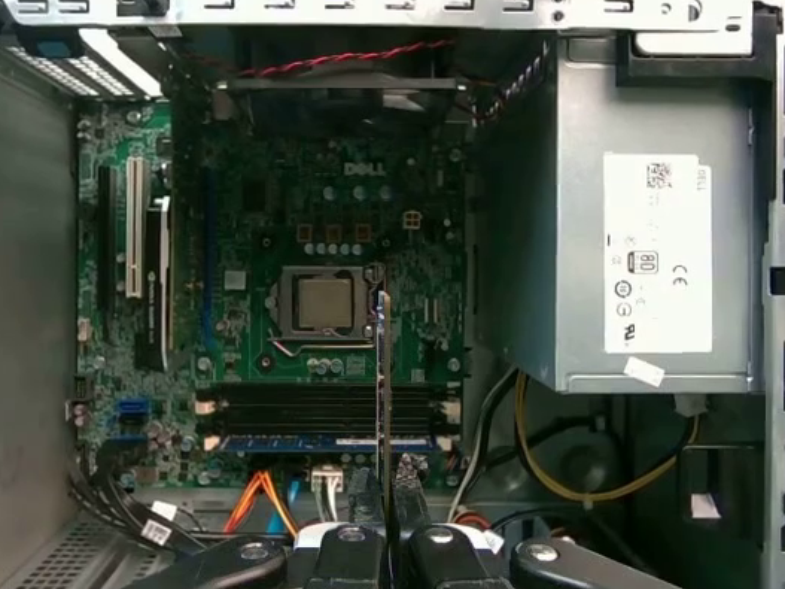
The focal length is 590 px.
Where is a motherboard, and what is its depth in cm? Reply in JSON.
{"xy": [245, 246], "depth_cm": 37.1}
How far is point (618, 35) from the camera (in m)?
0.224
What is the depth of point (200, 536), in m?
0.311
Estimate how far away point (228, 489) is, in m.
0.368
